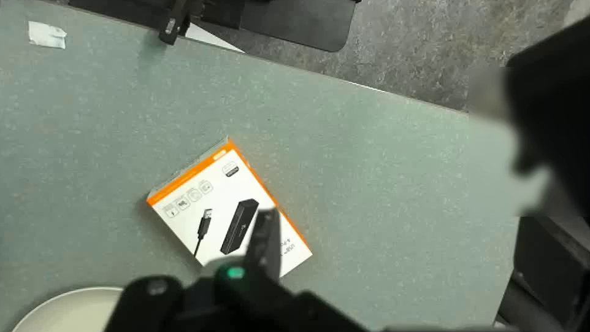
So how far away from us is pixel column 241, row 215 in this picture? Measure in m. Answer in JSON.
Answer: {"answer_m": 0.600}
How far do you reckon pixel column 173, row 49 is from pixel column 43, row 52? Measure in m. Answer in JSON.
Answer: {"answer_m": 0.153}
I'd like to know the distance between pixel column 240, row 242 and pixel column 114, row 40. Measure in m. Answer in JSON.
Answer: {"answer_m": 0.302}
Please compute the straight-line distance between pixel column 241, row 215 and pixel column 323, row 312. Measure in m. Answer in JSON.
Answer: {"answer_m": 0.514}
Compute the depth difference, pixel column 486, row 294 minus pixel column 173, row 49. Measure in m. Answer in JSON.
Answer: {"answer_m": 0.171}
